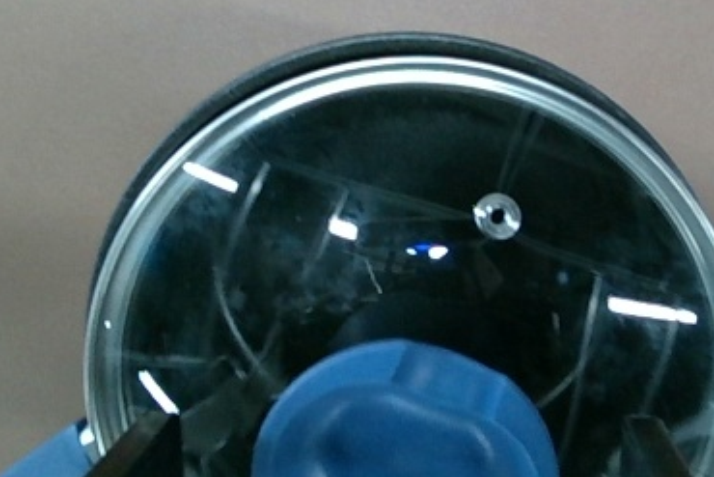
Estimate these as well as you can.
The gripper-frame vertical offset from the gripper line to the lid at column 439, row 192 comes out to 2.0 inches up.
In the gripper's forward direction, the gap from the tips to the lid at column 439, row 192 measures 0.8 inches.
